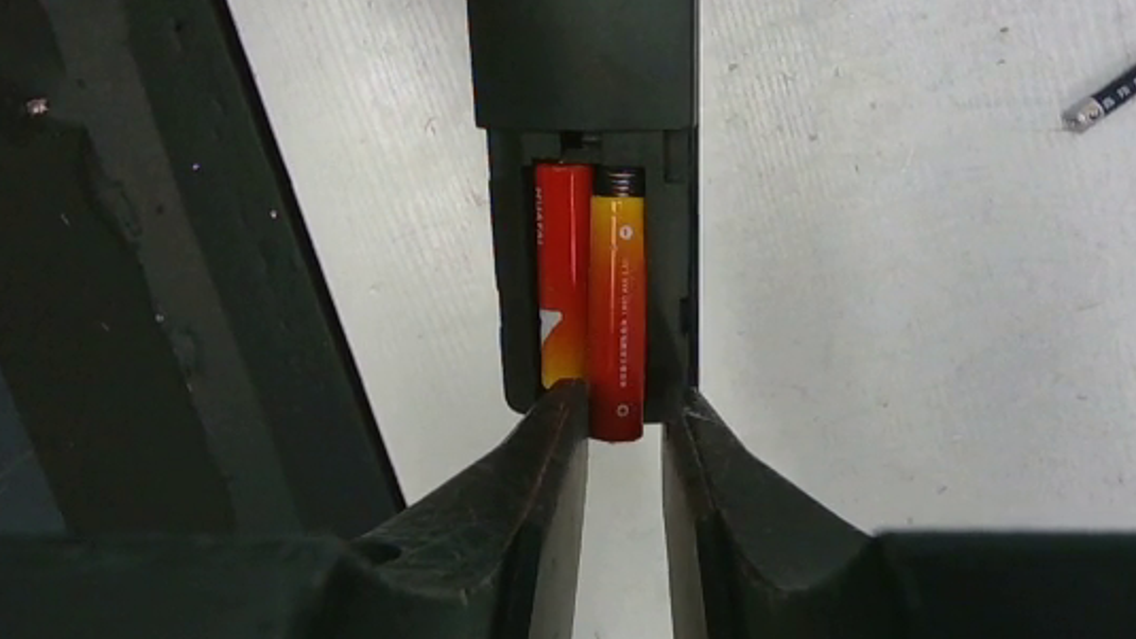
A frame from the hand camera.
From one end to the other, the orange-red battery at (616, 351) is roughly 4.8 centimetres.
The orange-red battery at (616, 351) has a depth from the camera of 14.7 centimetres.
